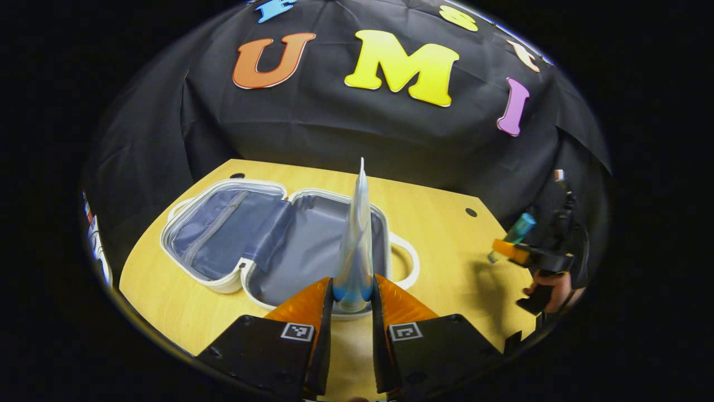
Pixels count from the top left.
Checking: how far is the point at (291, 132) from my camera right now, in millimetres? 522 mm, roughly.
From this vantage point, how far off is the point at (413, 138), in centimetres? Roughly 52.8 cm.
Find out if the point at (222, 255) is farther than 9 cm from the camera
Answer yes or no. yes
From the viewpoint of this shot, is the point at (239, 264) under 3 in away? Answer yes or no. no
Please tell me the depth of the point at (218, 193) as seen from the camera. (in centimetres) It's about 32.7 cm away.
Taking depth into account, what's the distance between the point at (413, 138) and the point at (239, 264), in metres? About 0.596 m apart.
